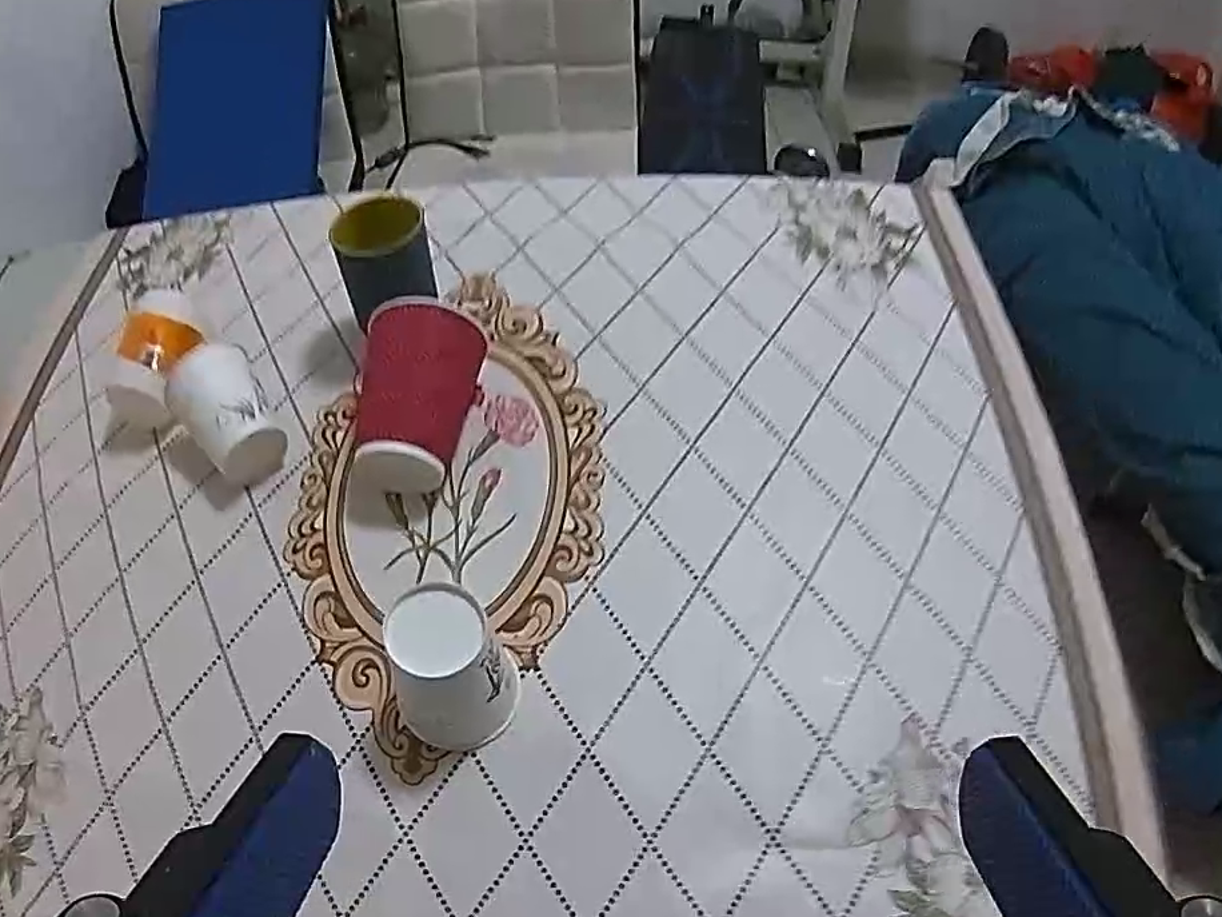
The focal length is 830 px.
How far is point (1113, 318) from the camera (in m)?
1.243
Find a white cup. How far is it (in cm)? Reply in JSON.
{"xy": [455, 684], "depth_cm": 40.4}
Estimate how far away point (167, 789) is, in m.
0.436
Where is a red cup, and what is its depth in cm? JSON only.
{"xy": [426, 353], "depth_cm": 53.2}
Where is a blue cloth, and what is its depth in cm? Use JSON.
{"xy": [1189, 353], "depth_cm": 115.1}
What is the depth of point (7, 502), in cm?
54.7
